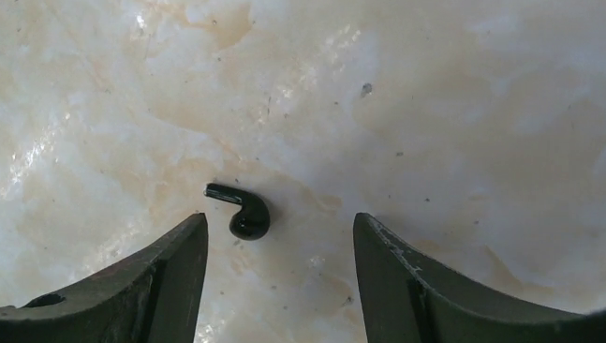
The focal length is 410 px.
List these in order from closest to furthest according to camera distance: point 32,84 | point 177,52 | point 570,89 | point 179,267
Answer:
point 179,267
point 570,89
point 177,52
point 32,84

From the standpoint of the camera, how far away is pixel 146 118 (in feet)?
0.566

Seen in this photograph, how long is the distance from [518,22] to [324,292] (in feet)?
0.394

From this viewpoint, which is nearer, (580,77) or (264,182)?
(580,77)

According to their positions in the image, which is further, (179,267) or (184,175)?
(184,175)

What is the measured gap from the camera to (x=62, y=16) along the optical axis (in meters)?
0.173

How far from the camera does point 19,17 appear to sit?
7.06 inches

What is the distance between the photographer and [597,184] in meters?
0.132

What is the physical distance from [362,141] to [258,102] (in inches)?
1.68

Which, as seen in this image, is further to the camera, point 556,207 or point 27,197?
point 27,197

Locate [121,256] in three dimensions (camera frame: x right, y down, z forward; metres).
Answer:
(-0.089, 0.041, 0.194)

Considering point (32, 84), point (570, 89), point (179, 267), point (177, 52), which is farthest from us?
point (32, 84)

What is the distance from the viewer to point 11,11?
7.08 inches

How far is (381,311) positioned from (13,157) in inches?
7.73

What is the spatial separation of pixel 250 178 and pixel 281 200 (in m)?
0.015

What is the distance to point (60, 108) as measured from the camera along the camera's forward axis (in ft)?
0.605

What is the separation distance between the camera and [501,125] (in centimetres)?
13.6

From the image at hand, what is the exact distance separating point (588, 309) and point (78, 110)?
21.9 cm

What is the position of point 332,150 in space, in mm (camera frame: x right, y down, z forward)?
(11, -8, 153)

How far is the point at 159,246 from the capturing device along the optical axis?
10.9 centimetres

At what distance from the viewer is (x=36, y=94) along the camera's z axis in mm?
186

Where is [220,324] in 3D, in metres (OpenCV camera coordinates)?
(-0.038, 0.071, 0.187)

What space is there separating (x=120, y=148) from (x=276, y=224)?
0.261ft
